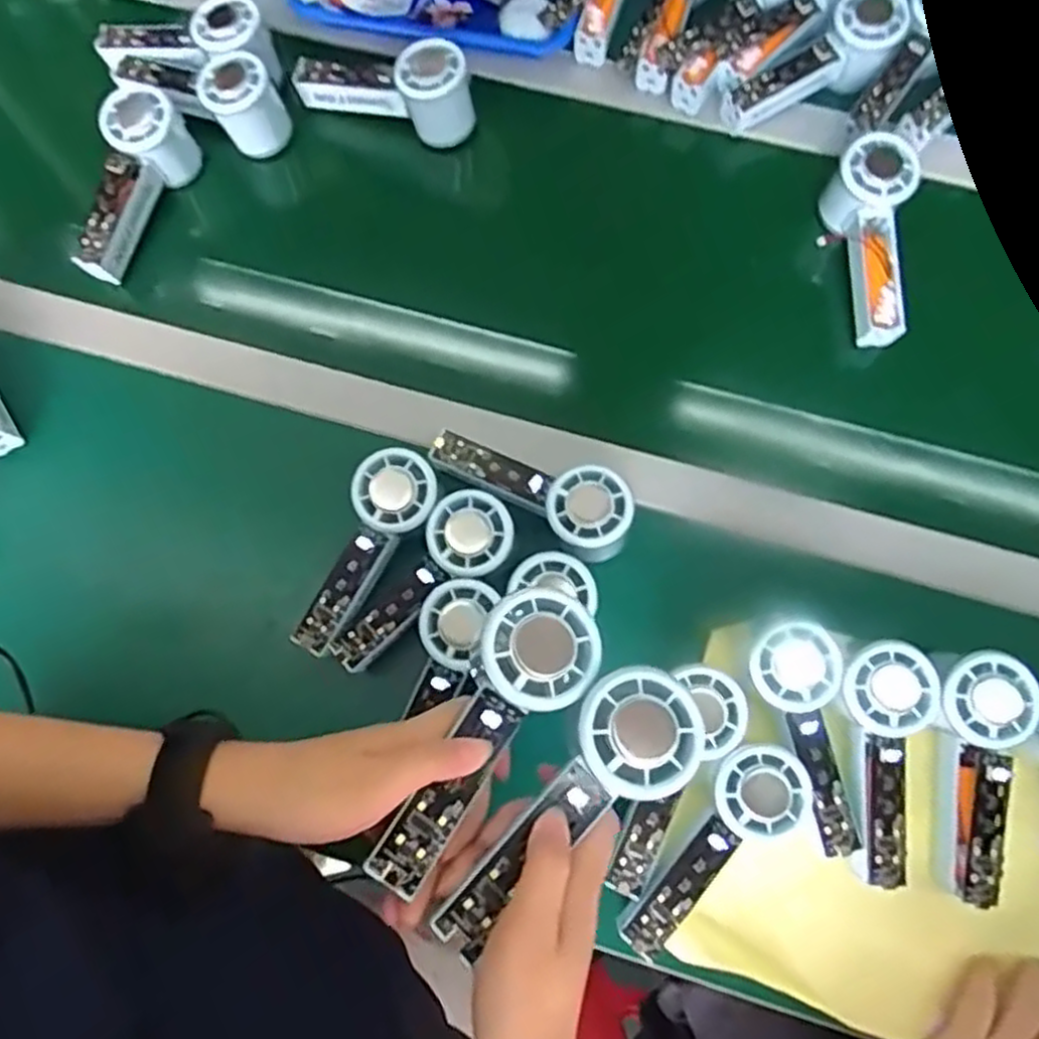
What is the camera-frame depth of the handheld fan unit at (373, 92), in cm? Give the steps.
Edge pixels: (301, 101), (470, 77)
Real size parallel to the image plane ≈ 14.3 cm
Size in the image = √((470 - 301)² + (101 - 77)²) = 171 px
Focal length ≈ 730 px
Distance = focal length × real size / size in the image = 730 × 14.3 / 171 = 61.0 cm
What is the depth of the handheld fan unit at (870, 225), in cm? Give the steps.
Edge pixels: (879, 130), (857, 348)
Real size parallel to the image plane ≈ 16.9 cm
Size in the image = √((879 - 857)² + (348 - 130)²) = 219 px
Distance = focal length × real size / size in the image = 730 × 16.9 / 219 = 56.3 cm
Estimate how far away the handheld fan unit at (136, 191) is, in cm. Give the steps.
Edge pixels: (156, 87), (116, 286)
Real size parallel to the image plane ≈ 16.6 cm
Size in the image = √((156 - 116)² + (286 - 87)²) = 203 px
Distance = focal length × real size / size in the image = 730 × 16.6 / 203 = 59.7 cm
